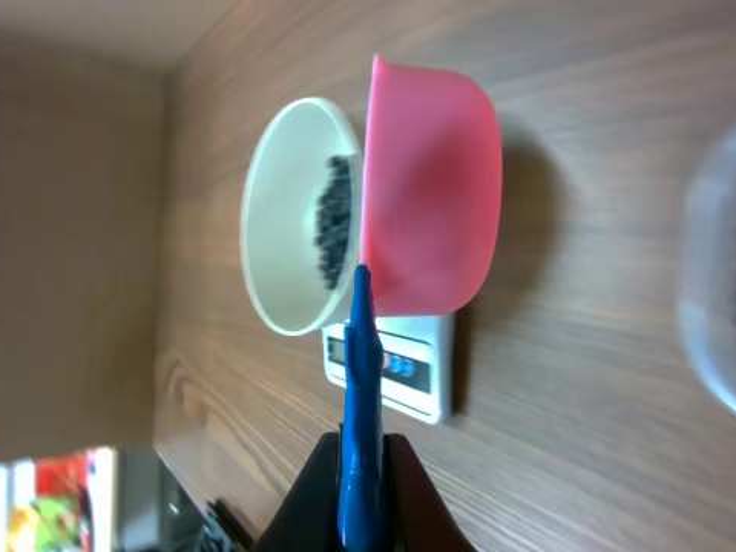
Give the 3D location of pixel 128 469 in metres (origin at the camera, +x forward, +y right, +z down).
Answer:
(2.238, -1.087, 0.879)

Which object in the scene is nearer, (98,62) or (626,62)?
(626,62)

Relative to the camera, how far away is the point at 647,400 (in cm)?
25.6

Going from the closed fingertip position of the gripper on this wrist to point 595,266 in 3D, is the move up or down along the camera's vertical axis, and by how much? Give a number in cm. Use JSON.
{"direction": "up", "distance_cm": 4.0}

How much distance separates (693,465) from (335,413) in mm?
319

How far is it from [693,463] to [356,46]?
1.387 feet

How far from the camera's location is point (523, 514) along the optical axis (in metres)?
0.31

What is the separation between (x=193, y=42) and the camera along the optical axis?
0.86 m

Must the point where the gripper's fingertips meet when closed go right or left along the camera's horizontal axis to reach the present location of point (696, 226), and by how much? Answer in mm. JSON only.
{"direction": "right", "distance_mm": 117}

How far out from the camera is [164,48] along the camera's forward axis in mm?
892

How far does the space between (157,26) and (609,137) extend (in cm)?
79.2

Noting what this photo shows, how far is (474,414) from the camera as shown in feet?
1.14

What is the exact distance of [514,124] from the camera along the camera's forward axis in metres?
0.33

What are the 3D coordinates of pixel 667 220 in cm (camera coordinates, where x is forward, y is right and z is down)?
(25.0, 15.2, -2.8)

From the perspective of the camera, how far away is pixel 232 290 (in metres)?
0.71

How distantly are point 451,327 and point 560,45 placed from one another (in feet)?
0.63

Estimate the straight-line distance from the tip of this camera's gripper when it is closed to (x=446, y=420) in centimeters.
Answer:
29.0

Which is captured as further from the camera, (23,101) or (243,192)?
(23,101)

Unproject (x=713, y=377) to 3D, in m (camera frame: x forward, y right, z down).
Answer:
(0.168, 0.118, 0.035)

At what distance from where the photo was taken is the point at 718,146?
0.762ft

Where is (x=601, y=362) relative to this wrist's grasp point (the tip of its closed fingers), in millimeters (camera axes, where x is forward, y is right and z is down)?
(181, 130, 14)

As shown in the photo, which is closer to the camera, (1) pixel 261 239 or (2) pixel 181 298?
(1) pixel 261 239

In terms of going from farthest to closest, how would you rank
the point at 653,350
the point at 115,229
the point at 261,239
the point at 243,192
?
1. the point at 115,229
2. the point at 243,192
3. the point at 261,239
4. the point at 653,350

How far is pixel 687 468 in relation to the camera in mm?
241

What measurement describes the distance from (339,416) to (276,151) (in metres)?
0.26

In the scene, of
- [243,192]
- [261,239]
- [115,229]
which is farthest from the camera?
[115,229]

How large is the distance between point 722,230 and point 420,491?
164 millimetres
